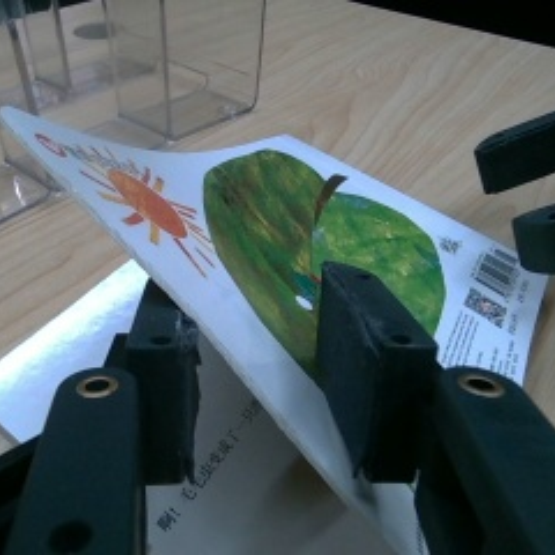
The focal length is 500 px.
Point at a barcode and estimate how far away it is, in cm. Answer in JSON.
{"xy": [496, 274], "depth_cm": 20.3}
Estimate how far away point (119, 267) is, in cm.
22.6
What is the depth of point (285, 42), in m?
0.44
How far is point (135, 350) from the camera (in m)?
0.08
